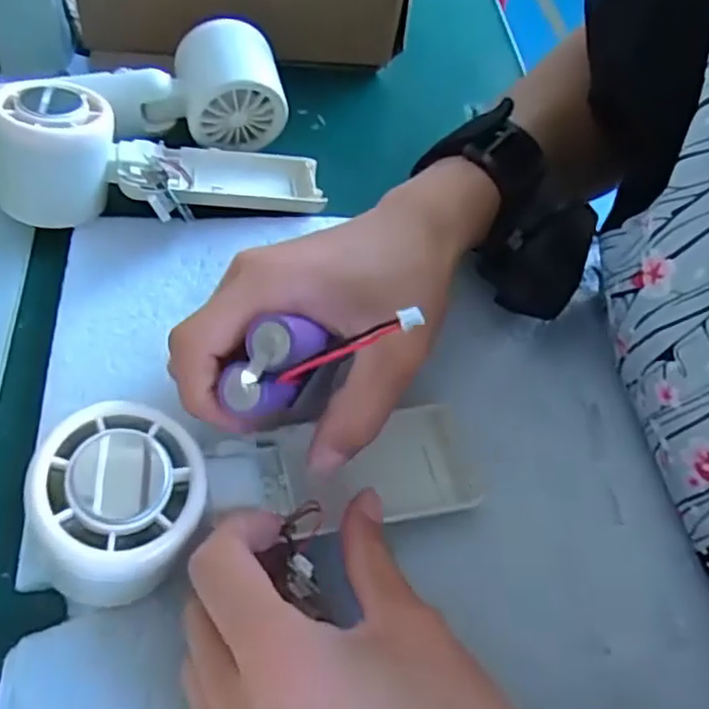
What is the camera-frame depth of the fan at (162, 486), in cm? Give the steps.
Edge pixels: (24, 503), (476, 503)
Physical size across the view ≈ 16.4 cm
Apparent size = 476 - 24 = 452 px
Focal length ≈ 680 px
Distance = focal length · physical size / apparent size = 680 · 16.4 / 452 = 24.7 cm
